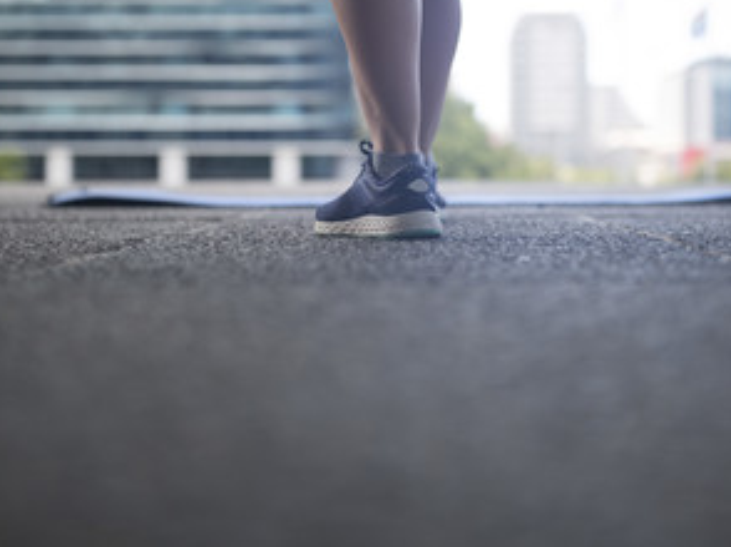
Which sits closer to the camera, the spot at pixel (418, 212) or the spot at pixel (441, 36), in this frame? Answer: The spot at pixel (418, 212).
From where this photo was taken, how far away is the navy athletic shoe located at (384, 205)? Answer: ~1.33 m.
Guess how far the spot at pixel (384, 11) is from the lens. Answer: ~1.32 m.
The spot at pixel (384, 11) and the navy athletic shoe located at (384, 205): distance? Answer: ~0.24 m.
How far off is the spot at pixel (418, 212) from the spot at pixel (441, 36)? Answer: ~0.43 m.
